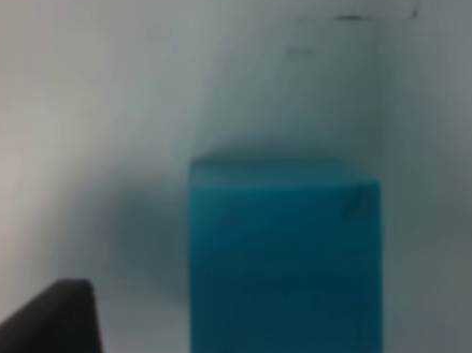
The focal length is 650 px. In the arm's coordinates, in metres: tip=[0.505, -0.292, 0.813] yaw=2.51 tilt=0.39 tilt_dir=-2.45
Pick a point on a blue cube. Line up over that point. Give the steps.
Blue cube: at (284, 268)
Spot straight below the gripper: (310, 294)
Offset right in the image ≈ -0.006 m
Offset up in the image ≈ 0.006 m
Image right, in the arm's axes = (cos(yaw), sin(yaw)) = (cos(2.51), sin(2.51)) = (-0.807, 0.590)
Image up, in the arm's axes = (-sin(yaw), cos(yaw)) = (-0.590, -0.807)
Move = offset right × image right + offset up × image up = -0.006 × (-0.807, 0.590) + 0.006 × (-0.590, -0.807) = (0.001, -0.008) m
Target = tip + move = (0.505, -0.292) + (0.001, -0.008) = (0.506, -0.300) m
Length of the move = √(0.001² + (-0.008)²) = 0.008 m
Lined up to begin with (within 0.02 m)? 0.008 < 0.02, so yes
